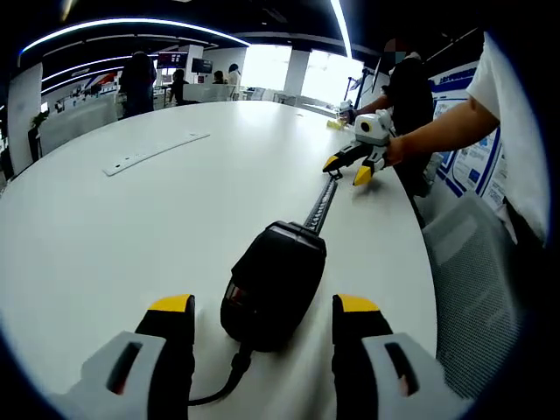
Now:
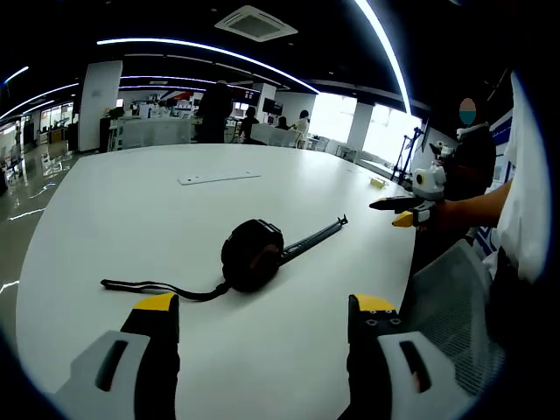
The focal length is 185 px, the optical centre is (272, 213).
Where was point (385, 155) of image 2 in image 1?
[326, 98]
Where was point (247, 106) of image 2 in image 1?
[174, 70]
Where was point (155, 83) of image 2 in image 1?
[77, 74]
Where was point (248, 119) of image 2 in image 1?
[177, 82]
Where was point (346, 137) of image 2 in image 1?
[283, 85]
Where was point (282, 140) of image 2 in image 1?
[216, 95]
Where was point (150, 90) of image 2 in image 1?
[73, 83]
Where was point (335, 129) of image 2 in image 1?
[270, 78]
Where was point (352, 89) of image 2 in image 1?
[286, 38]
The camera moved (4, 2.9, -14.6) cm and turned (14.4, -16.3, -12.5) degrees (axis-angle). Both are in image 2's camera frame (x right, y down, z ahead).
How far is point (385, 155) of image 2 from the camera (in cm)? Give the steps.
Match in image 1: (326, 98)
Lens distortion: too large to triangulate
Estimated depth ≈ 444.1 cm
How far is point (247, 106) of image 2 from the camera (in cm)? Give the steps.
Match in image 1: (174, 70)
Lens distortion: too large to triangulate
Estimated depth ≈ 331.5 cm
